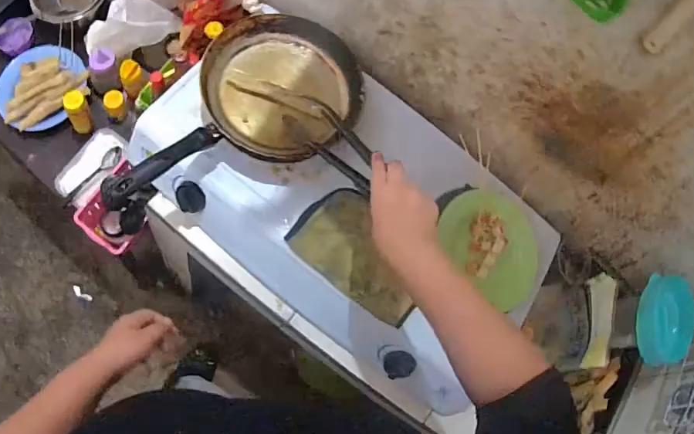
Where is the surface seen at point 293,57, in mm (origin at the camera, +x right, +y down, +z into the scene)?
(-85, -264, 756)

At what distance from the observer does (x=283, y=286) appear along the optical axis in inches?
28.49

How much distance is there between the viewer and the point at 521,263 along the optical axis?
29.63 inches

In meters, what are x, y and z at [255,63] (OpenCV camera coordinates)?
(-0.146, -0.250, 0.735)

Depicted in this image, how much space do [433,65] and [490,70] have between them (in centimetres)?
10.8

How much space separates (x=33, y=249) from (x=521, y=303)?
4.322 ft

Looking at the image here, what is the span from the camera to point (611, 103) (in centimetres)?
62.2

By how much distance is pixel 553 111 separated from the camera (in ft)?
2.29

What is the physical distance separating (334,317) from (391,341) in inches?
3.82

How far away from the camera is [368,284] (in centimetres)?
70.7

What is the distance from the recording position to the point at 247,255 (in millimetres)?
719

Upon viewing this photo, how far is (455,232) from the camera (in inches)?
29.72

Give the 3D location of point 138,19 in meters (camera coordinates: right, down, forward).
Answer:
(-0.440, -0.424, 0.886)

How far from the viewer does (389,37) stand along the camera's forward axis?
0.77 meters

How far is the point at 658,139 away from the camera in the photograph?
2.055 feet

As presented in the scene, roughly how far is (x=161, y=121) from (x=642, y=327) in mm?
891
